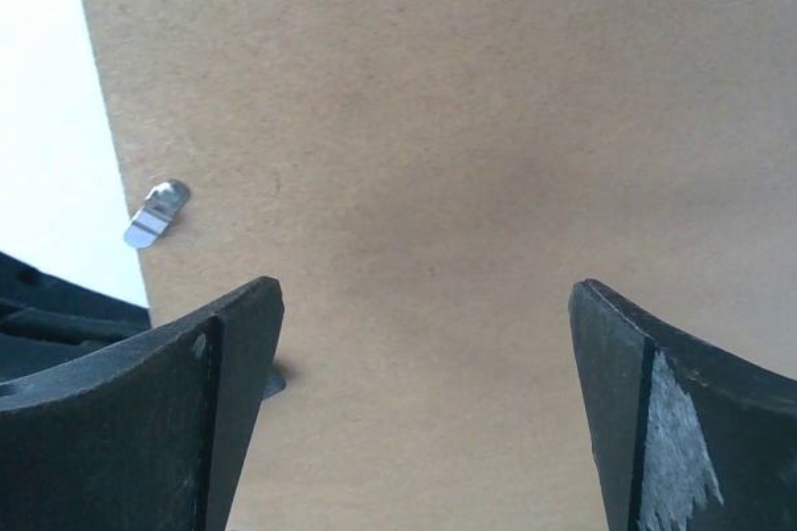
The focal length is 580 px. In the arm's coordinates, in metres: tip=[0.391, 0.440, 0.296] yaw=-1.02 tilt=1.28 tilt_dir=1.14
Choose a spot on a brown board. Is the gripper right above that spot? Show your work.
Brown board: pixel (481, 102)
Spot straight below the gripper: (703, 278)
Offset right in the image ≈ 0.011 m, ignoring height (the point only appears left of the landing spot because of the viewpoint)
Offset up in the image ≈ 0.049 m
Image right, in the arm's axes = (cos(yaw), sin(yaw)) = (cos(-1.02), sin(-1.02)) = (0.523, -0.852)
Image up, in the arm's axes = (-sin(yaw), cos(yaw)) = (0.852, 0.523)
Move = offset right × image right + offset up × image up = 0.011 × (0.523, -0.852) + 0.049 × (0.852, 0.523) = (0.048, 0.016) m
Goal = tip + move = (0.391, 0.440) + (0.048, 0.016) = (0.439, 0.456) m
Length of the move = √(0.048² + 0.016²) = 0.051 m
Lined up (within 0.02 m)? 0.051 ≥ 0.02, so no
